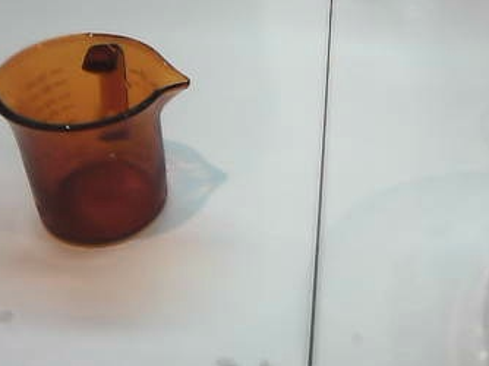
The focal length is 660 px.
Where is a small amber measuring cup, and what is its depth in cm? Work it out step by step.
Pixel: (81, 97)
Opposite edges: (57, 39), (152, 220)
Size in the image = sqrt((152 - 57)^2 + (220 - 39)^2) = 204 px
Real size: about 7.8 cm
Depth = focal length * real size / size in the image = 660 * 7.8 / 204 = 25.2 cm
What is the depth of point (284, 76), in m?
0.35
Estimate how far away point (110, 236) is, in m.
0.25
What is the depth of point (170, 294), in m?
0.24
